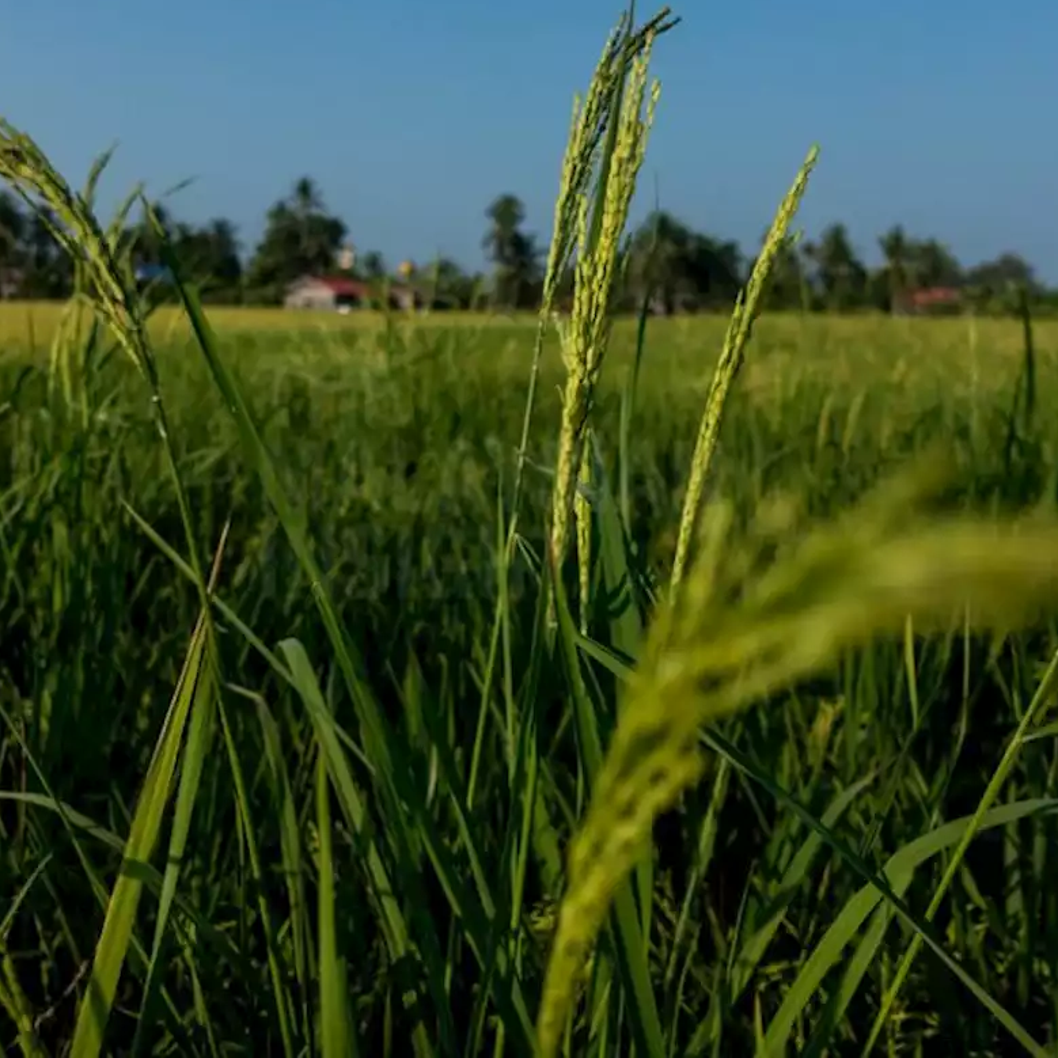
From where the picture was taken, the spot at pixel x=643, y=776 is about sixty-eight centimetres away.
The 3D distance between the spot at pixel x=643, y=776 and the rice stalk seen at x=598, y=287 comes to twenty centimetres.
The picture puts the rice stalk seen at x=598, y=287 at a depth of seventy-one centimetres.
